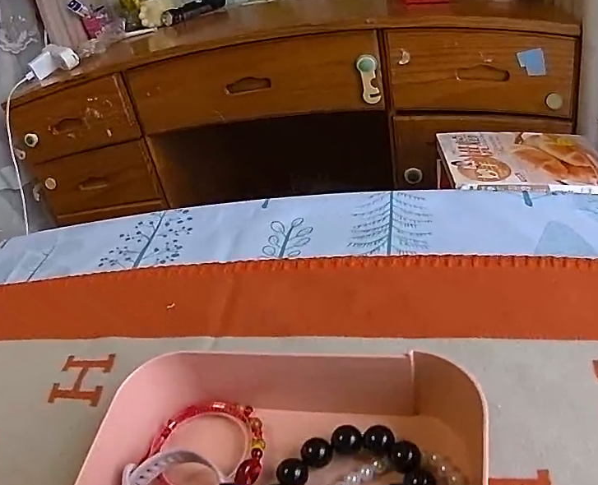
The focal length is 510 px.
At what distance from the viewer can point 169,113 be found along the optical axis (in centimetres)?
98.2

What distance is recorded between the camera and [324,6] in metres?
0.99

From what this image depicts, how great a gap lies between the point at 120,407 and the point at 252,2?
4.335 feet

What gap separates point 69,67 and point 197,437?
1.05 m

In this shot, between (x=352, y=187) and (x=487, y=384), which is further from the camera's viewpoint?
(x=352, y=187)

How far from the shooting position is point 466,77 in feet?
2.68

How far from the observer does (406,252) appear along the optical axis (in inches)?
14.16

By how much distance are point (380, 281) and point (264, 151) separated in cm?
83.9

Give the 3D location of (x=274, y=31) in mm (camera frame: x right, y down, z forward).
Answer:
(-45, -383, 849)

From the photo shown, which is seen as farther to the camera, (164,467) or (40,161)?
(40,161)

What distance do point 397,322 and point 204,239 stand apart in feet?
0.63

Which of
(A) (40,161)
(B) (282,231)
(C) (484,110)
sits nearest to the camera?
(B) (282,231)

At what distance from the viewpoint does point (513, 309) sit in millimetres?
293

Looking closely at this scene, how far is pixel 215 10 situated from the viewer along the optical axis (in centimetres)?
129.0

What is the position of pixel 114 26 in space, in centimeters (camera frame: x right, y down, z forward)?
(-49.7, -62.5, 124.7)

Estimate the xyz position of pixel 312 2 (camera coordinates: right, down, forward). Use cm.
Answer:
(2.6, -56.7, 108.3)

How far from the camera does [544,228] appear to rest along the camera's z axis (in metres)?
0.36

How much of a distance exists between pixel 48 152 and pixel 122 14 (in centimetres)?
50.3

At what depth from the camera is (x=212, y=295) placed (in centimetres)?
35.7

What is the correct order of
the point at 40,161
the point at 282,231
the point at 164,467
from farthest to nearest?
1. the point at 40,161
2. the point at 282,231
3. the point at 164,467

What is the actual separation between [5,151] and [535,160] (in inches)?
46.83

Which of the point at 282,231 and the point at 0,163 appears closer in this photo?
the point at 282,231

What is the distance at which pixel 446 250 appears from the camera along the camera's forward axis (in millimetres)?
356
